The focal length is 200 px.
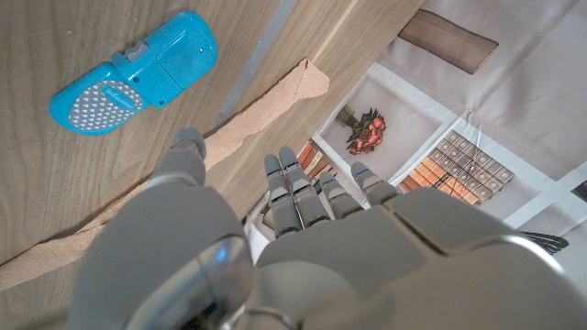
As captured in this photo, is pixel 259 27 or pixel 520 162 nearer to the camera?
pixel 259 27

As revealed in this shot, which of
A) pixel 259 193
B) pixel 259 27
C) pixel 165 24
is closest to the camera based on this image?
pixel 165 24

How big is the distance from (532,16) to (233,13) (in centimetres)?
42.0

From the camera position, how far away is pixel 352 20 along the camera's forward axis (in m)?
0.306

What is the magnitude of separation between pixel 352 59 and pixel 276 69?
17.0 centimetres

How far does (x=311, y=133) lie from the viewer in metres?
0.497

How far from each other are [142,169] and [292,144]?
295 millimetres

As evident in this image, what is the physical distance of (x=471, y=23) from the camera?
1.098 ft

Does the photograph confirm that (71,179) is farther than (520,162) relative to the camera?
No

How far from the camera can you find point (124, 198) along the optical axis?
0.942ft

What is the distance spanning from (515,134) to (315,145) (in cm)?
34.2

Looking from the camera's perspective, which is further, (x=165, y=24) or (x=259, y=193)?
(x=259, y=193)

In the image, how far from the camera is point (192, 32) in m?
0.178

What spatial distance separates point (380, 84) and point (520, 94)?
0.204 metres

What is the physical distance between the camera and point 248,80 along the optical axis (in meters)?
0.273

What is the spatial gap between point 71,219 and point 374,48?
543 millimetres

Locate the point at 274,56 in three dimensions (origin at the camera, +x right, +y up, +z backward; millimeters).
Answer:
(-19, 138, -270)

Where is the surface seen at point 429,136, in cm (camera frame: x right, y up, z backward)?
(25.7, 5.7, -37.3)

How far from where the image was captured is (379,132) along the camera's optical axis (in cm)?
42.3

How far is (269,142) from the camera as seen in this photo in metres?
0.419

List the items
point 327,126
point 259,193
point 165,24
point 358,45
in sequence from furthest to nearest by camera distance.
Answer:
point 259,193 > point 327,126 > point 358,45 > point 165,24

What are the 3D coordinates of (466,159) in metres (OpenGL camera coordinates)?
(0.298, 0.017, -0.344)

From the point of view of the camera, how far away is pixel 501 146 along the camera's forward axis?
1.045 feet
